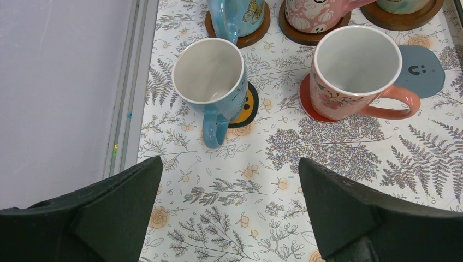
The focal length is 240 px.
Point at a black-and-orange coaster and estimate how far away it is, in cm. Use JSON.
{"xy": [246, 117], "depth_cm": 34.4}
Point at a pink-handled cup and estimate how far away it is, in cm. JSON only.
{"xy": [356, 68], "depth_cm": 28.4}
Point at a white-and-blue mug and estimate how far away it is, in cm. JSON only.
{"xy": [209, 77], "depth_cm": 32.6}
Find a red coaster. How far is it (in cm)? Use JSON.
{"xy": [304, 89], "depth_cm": 34.1}
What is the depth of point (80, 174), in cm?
36.3
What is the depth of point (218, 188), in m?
0.32
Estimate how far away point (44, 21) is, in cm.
31.2
